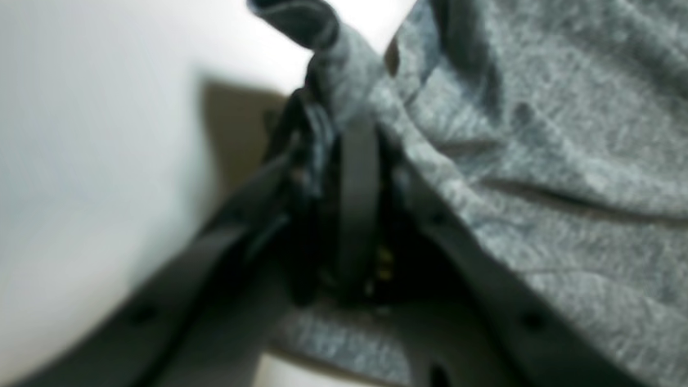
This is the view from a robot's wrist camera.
- How far from pixel <72, 193> is pixel <214, 200> (m)? Leave out the unit.
= 0.044
- Range to pixel <640, 187> (m)? Leave out the unit.
= 0.207
- I want to know how far pixel <407, 172> is from the camera. I need it in m. Leave out the unit.
= 0.098
- What's the spatial distance between pixel <606, 209> and pixel <640, 187> (m)? Leave out the unit.
= 0.021
- how far away is pixel <179, 79> from pixel <407, 172>
I need it in m. Leave out the unit.
= 0.094
- Need to know the nearer one: pixel <72, 193> or pixel <606, 209>.
= pixel <72, 193>
